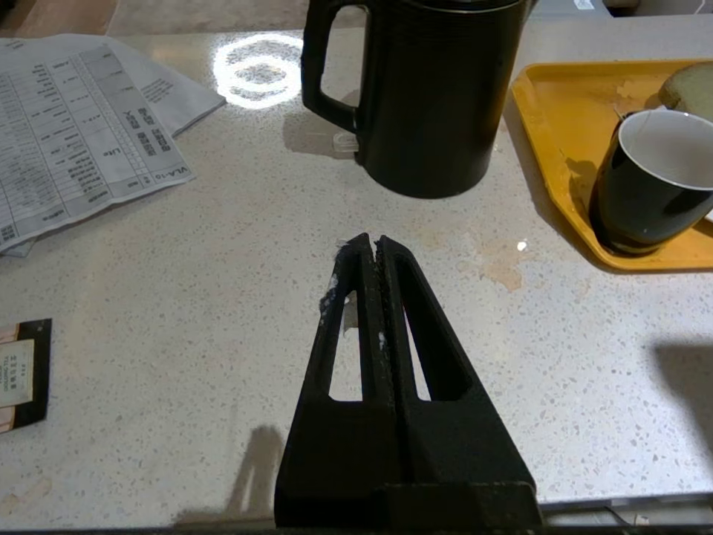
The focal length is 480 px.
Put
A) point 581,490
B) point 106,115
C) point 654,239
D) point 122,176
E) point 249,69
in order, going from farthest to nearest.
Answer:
point 249,69 → point 106,115 → point 122,176 → point 654,239 → point 581,490

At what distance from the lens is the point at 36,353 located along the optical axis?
0.373 meters

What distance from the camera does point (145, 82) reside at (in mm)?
569

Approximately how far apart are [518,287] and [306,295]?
0.182m

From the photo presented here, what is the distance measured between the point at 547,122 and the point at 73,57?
0.569 metres

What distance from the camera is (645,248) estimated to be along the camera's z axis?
0.433m

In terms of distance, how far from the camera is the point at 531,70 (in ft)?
1.929

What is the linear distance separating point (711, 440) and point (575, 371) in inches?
3.81

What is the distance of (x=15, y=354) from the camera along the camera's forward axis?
0.372 metres

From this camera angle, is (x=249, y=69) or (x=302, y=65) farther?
(x=249, y=69)

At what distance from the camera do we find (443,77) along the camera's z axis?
39.0 centimetres

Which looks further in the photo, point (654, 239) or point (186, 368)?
point (654, 239)

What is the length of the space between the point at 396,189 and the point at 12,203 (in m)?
0.369

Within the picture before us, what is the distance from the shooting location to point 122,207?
0.459 m

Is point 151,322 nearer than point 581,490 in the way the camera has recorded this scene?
No

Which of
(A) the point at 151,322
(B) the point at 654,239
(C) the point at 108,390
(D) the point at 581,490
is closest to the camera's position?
(D) the point at 581,490

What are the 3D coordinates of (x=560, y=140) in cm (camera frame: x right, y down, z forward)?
(21.9, -13.7, 53.9)

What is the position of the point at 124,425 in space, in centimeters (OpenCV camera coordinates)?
(-17.0, 11.6, 34.4)

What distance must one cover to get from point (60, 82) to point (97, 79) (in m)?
0.043

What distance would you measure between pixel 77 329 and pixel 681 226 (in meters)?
0.497

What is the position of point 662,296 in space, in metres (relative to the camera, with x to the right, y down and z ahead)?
(0.260, 0.025, 0.426)

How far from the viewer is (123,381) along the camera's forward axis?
0.362 meters

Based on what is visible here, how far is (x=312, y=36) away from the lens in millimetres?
395
